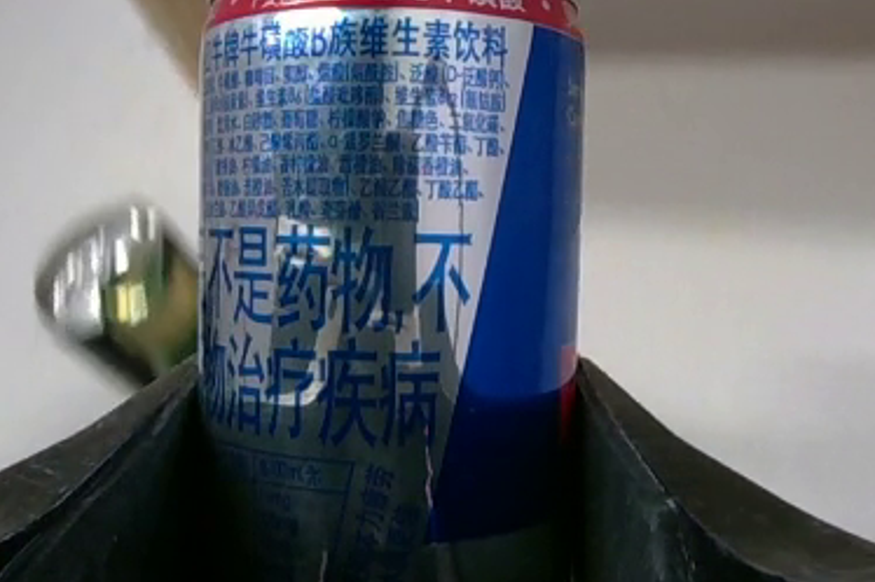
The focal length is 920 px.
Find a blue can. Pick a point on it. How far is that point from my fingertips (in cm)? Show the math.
Where the fingertips would meet: at (388, 381), depth ≈ 14.9 cm
Blue can: at (394, 89), depth ≈ 10.4 cm
Ahead = object depth − fingertip depth = 10.4 − 14.9 = -4.5 cm
Right of the fingertips ≈ 0.2 cm
Down from the fingertips ≈ -3.8 cm
Distance = √(ahead² + right² + down²) = √((-4.5)² + 0.2² + (-3.8)²) = 5.9 cm
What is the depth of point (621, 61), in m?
0.527
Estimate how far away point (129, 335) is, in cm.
32.8
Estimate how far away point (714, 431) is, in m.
0.391
